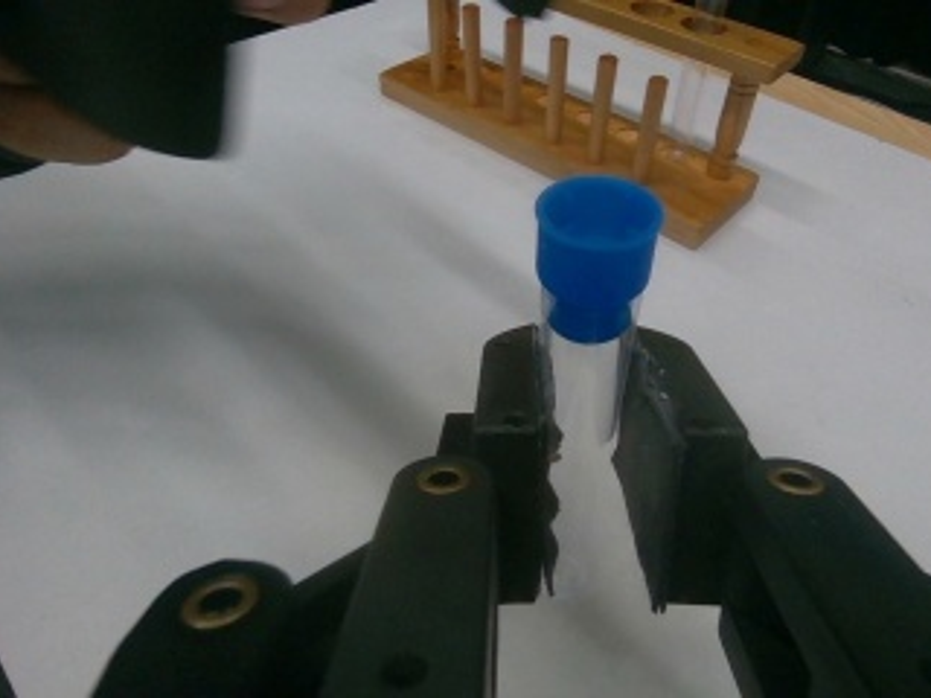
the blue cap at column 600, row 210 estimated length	1.9cm
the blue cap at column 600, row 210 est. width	1.2cm
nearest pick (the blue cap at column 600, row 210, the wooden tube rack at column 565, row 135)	The blue cap
